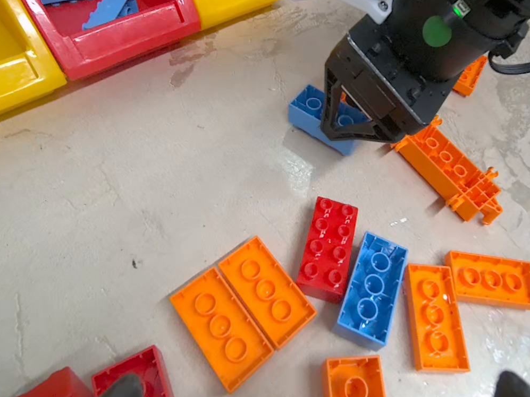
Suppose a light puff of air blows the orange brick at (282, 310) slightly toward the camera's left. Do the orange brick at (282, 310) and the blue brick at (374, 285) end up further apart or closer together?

Further apart

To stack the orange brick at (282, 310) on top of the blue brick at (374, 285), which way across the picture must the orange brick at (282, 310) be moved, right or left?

Right

